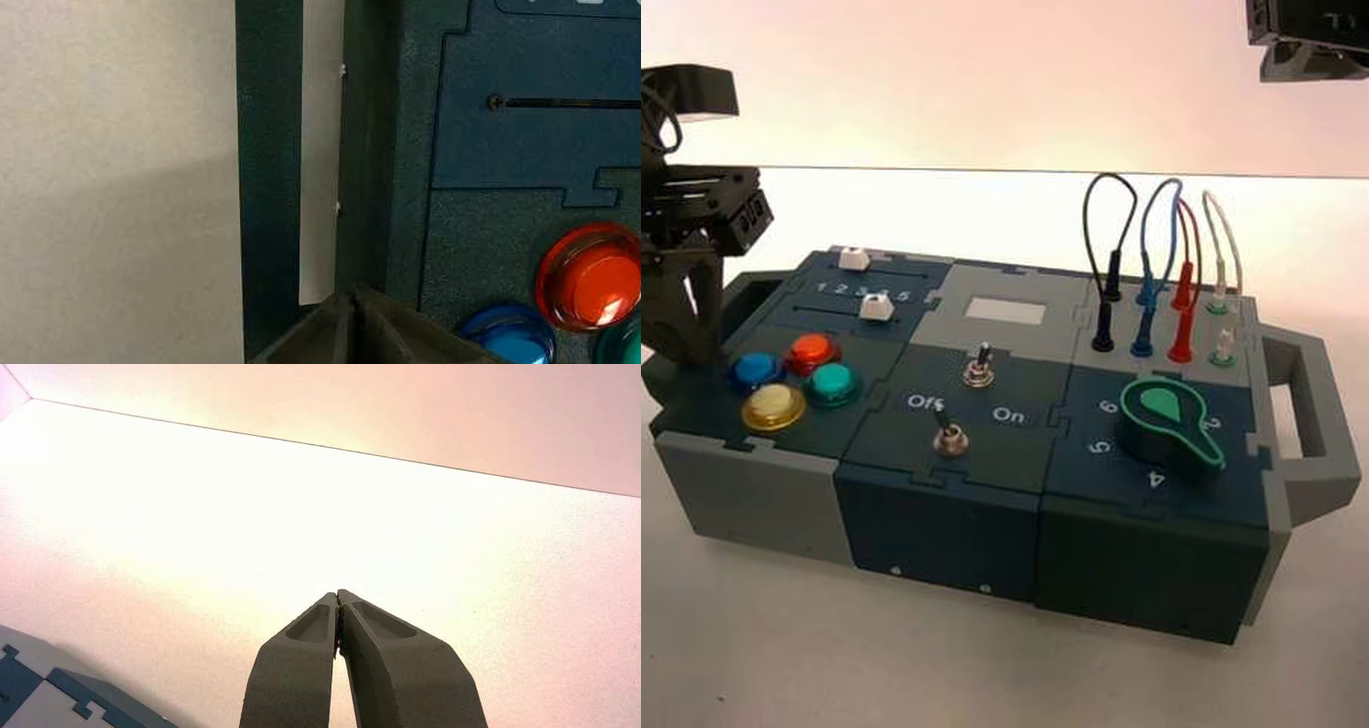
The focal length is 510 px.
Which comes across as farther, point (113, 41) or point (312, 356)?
point (113, 41)

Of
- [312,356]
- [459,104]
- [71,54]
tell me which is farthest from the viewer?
[71,54]

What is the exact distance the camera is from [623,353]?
0.15 metres

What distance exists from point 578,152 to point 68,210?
189mm

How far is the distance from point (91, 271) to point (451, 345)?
0.17 metres

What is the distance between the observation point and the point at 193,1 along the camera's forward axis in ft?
0.64

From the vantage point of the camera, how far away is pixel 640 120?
0.14 m

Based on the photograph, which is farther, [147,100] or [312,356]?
[147,100]

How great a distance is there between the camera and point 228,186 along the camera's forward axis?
21.5 cm

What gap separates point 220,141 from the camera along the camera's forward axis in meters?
0.21

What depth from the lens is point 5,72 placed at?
19.2 centimetres

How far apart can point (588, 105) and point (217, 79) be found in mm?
132

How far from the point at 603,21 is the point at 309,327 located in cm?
10.6

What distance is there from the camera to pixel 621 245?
141 millimetres

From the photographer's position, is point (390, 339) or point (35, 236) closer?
point (390, 339)

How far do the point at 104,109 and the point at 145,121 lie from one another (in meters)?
0.02

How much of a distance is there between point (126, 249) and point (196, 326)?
0.05 meters

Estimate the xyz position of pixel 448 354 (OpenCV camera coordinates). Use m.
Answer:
(0.024, 0.031, 0.090)

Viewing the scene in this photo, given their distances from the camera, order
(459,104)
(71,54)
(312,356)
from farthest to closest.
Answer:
(71,54), (459,104), (312,356)

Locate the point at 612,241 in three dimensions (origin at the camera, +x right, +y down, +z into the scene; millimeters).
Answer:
(83, 17, 141)

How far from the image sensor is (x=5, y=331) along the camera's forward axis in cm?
21.8

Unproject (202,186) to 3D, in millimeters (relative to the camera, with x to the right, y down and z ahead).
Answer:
(-50, 2, 213)

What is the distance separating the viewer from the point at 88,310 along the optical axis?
220mm
